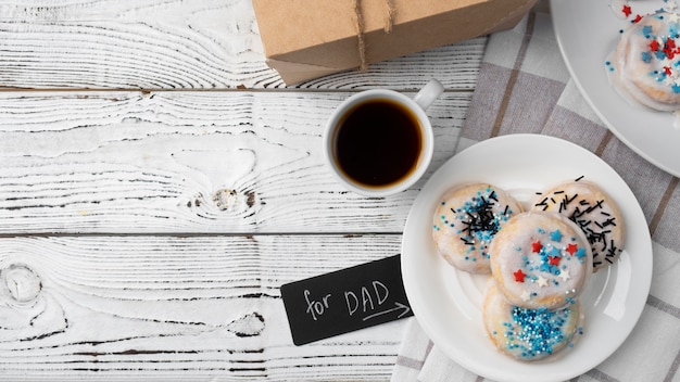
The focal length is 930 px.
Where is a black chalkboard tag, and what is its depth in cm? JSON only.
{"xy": [345, 301], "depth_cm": 71.8}
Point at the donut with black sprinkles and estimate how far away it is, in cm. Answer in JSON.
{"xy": [588, 216], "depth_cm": 68.1}
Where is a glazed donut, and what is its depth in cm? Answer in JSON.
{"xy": [540, 260], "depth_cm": 66.2}
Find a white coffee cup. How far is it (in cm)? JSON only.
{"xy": [380, 140], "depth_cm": 69.4}
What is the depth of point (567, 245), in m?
0.657
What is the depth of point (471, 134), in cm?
71.3
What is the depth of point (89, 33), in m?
0.733
